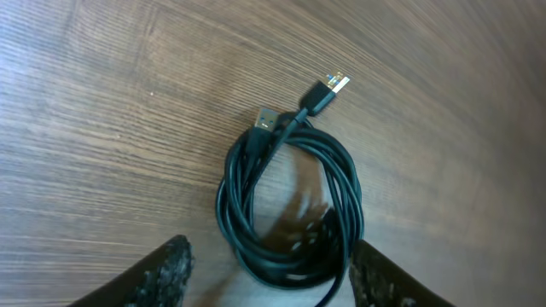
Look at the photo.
* **the spot at pixel x=72, y=229 depth value:** 0.158m
* **camera depth of the spot at pixel x=389, y=263:** 0.074m
* **the spot at pixel x=31, y=169 depth value:** 0.147m
* **the spot at pixel x=344, y=123 distance from lens:** 0.252m
* **closest between the spot at pixel x=44, y=282 and the spot at pixel x=418, y=170:** The spot at pixel x=44, y=282
